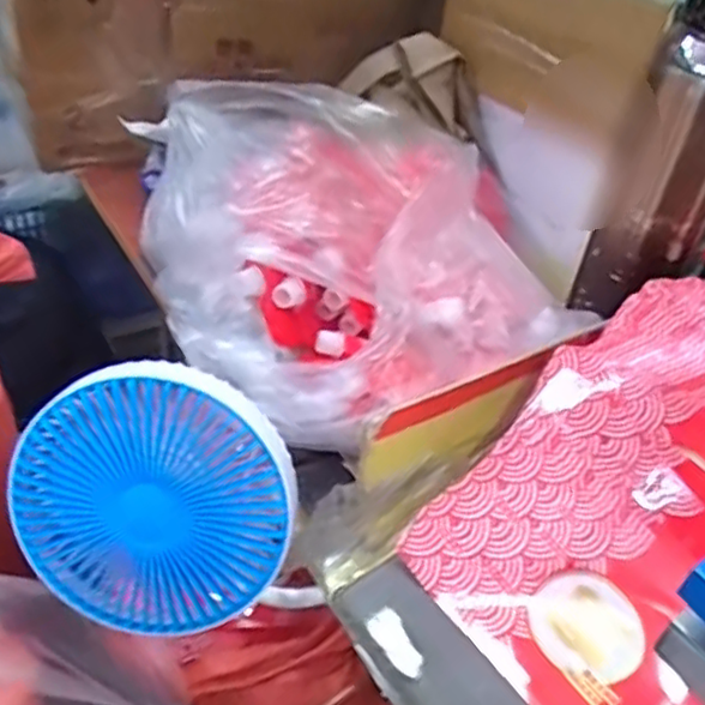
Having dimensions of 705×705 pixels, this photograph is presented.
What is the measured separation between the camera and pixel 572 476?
47.3 cm

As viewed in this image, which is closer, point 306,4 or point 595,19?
point 595,19

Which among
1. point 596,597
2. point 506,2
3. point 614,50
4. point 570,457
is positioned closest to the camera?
point 596,597

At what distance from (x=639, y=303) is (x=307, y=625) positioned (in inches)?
15.17

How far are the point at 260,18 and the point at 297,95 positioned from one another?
9.28 inches

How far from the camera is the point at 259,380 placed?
53.8 centimetres

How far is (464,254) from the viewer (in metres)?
0.597

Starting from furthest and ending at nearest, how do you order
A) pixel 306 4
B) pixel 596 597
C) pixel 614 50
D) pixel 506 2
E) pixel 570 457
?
pixel 306 4 > pixel 506 2 > pixel 614 50 > pixel 570 457 > pixel 596 597

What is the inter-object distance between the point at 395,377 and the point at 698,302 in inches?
8.77

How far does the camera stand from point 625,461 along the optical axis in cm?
47.3

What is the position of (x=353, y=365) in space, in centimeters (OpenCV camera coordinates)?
(0.0, 0.8, 47.6)

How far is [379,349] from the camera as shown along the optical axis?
0.477 metres

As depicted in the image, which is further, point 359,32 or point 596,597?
point 359,32

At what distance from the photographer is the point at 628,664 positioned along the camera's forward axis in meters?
0.409

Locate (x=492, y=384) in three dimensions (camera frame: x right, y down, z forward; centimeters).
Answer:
(9.3, 2.1, 49.8)

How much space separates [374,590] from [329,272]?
0.254 m

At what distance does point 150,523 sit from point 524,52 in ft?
1.696

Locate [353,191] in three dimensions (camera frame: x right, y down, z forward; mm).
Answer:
(1, -135, 625)

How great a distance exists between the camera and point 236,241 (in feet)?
1.890

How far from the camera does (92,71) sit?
2.622 ft

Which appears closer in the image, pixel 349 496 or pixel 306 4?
pixel 349 496

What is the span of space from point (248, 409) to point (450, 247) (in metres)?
0.230

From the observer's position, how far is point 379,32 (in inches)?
34.15
